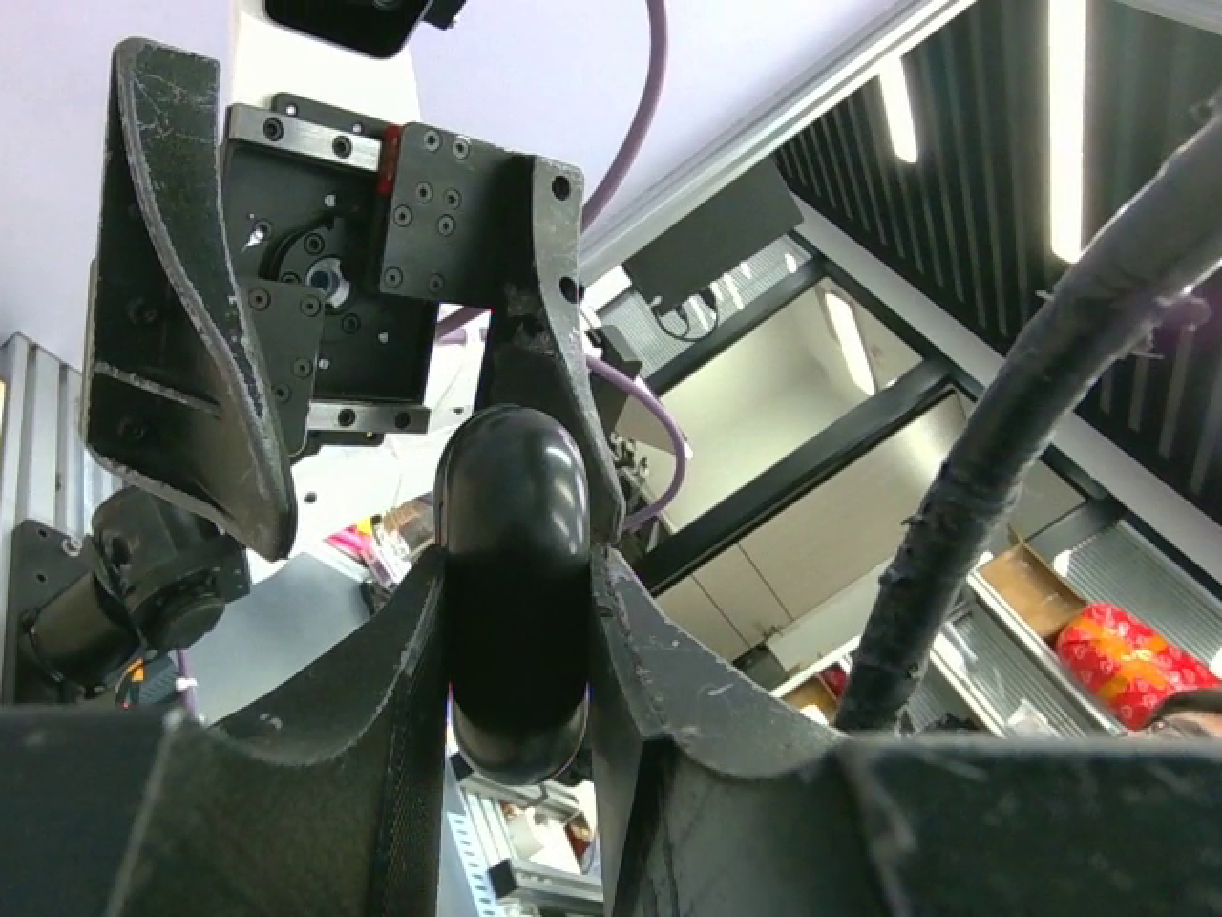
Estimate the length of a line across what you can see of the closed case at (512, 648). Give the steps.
Physical size: about 6.3 cm
Edges: (512, 405), (512, 780)
Size in the image = 780 - 405 = 375 px
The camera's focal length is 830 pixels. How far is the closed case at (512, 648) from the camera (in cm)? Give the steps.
Depth = focal length * physical size / size in the image = 830 * 6.3 / 375 = 13.9 cm
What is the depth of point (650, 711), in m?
0.078
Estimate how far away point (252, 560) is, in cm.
48.3
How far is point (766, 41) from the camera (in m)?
0.749
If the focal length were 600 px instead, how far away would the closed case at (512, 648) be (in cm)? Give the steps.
Depth = focal length * physical size / size in the image = 600 * 6.3 / 375 = 10.1 cm
